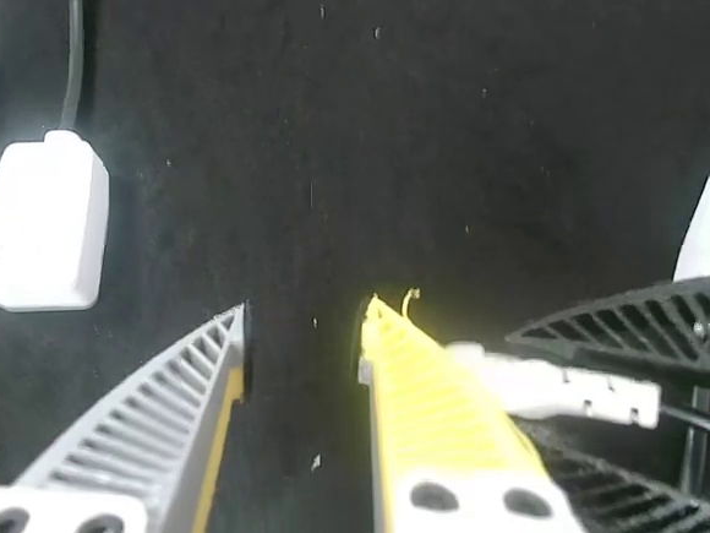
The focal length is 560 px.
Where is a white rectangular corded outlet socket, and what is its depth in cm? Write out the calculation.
Position in the image: (43, 222)
Edges: (31, 310), (55, 130)
Apparent size = √((55 - 31)² + (310 - 130)²) = 182 px
True size ≈ 5.3 cm
Depth = focal length · true size / apparent size = 560 · 5.3 / 182 = 16.3 cm
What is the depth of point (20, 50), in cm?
19.4
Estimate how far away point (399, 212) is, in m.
0.177
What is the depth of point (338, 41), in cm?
19.9
